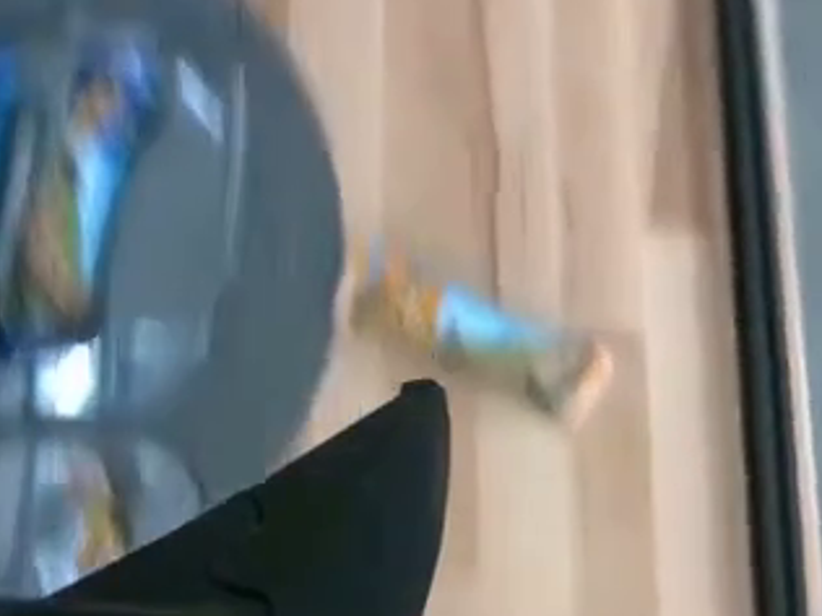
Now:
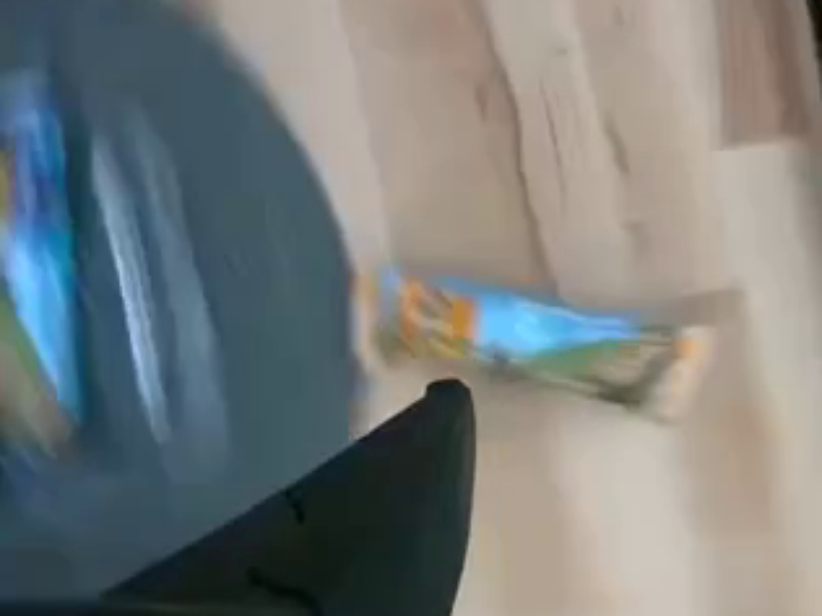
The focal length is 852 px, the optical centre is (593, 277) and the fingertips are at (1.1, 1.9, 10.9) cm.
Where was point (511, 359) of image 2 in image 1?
[463, 349]
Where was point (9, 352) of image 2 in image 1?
[61, 235]
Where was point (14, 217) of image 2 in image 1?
[97, 128]
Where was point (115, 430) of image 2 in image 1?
[114, 328]
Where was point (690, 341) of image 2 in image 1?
[599, 366]
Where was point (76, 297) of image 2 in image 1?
[114, 208]
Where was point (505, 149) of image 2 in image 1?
[482, 183]
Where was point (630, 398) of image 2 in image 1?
[546, 402]
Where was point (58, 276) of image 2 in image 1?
[109, 187]
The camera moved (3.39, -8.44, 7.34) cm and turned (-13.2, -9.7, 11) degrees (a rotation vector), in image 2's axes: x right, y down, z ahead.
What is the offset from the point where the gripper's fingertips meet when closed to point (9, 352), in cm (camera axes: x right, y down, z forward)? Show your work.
Match in image 1: (61, 235)
Lens distortion: small
Corrected for the turn = (61, 235) rotated by (13.2, 9.7, -11) degrees = (217, 130)
Parallax in y = 130 − 352 = -222 px
Pixels from centre = 130 − 277 = -147 px
Depth = (focal length × move down − pixels from centre × move ahead) / parallax = (852 × (-8.44) − (-147) × 7.34) / (-222) = (-7190.88 − (-1078.98)) / (-222) = -6111.9 / (-222) = 27.5 cm
Right of the camera ≈ -19.1 cm
Down from the camera ≈ 2.5 cm
Offset = (right, down, depth) − fingertips = (-19.1, 2.5, 27.5) − (1.1, 1.9, 10.9) = (-20.2, 0.6, 16.6) cm
Between the fingers? no
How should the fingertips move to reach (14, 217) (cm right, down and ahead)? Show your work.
Match in image 1: (97, 128)
Lens distortion: small
Corrected for the turn = (97, 128) rotated by (13.2, 9.7, -11) degrees = (217, 21)
Parallax in x = 217 − 14 = 203 px
Pixels from centre = 217 − 593 = -376 px
Depth = (focal length × move right − pixels from centre × move ahead) / parallax = (852 × 3.39 − (-376) × 7.34) / 203 = (2888.28 − (-2759.84)) / 203 = 5648.12 / 203 = 27.8 cm
Right of the camera ≈ -19.1 cm
Down from the camera ≈ -2.0 cm
Offset = (right, down, depth) − fingertips = (-19.1, -2.0, 27.8) − (1.1, 1.9, 10.9) = (-20.2, -3.9, 16.9) cm
Between the fingers? no
